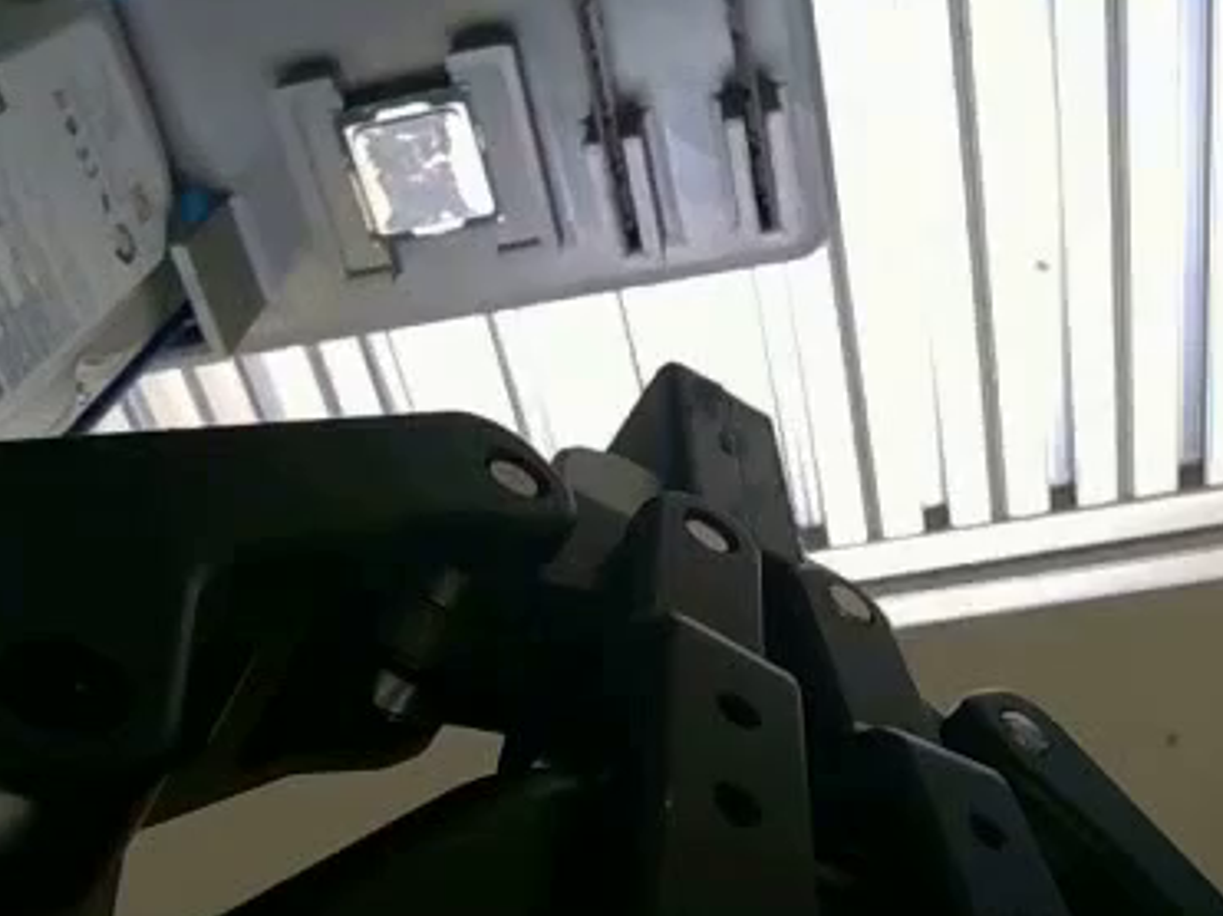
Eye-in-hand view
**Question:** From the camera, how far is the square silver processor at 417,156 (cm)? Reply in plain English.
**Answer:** In this image, the depth of the square silver processor at 417,156 is roughly 33.7 cm.

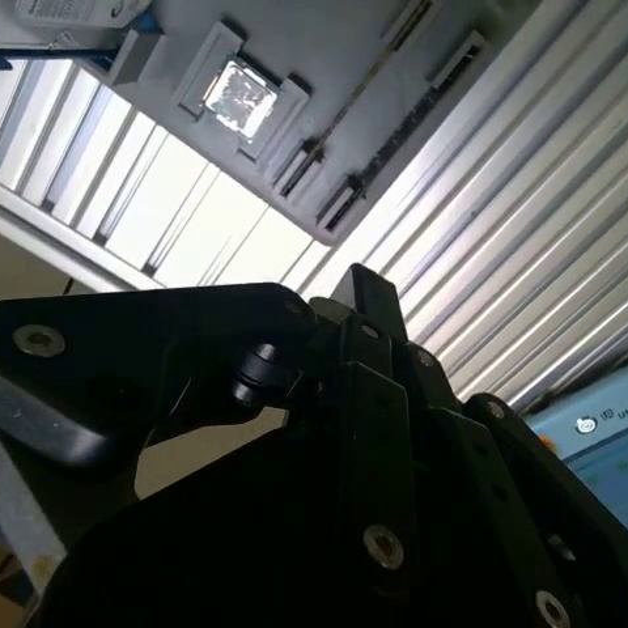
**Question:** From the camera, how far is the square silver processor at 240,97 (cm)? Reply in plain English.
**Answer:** In this image, the depth of the square silver processor at 240,97 is roughly 30.3 cm.

